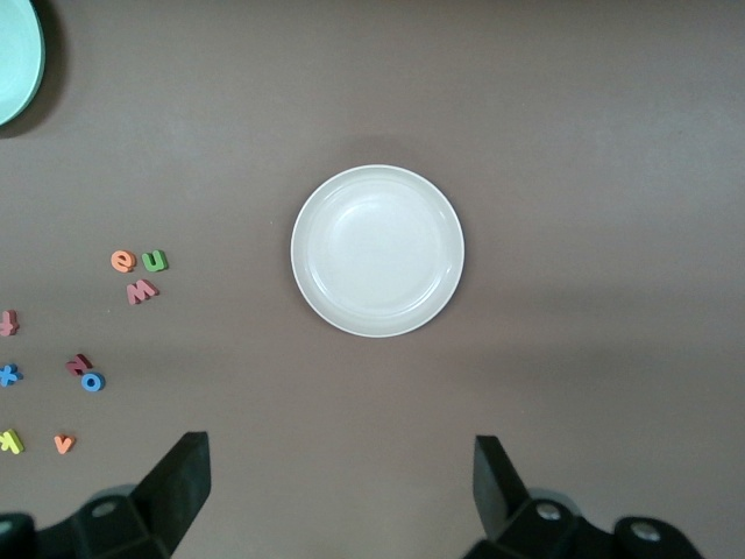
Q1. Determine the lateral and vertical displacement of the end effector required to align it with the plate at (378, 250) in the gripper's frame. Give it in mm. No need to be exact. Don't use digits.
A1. eighteen millimetres right and fifty-two millimetres up

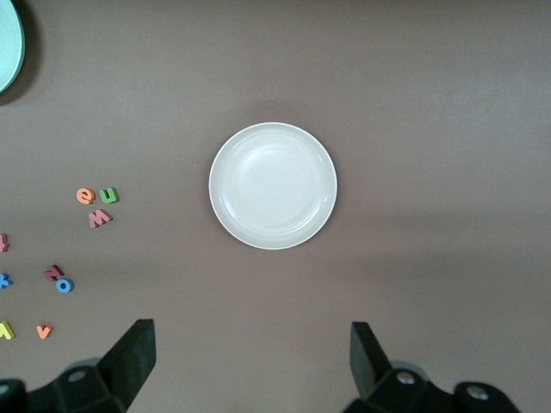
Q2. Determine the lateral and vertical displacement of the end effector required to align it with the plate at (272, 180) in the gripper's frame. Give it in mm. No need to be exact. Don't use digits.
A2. six millimetres right and sixty millimetres up

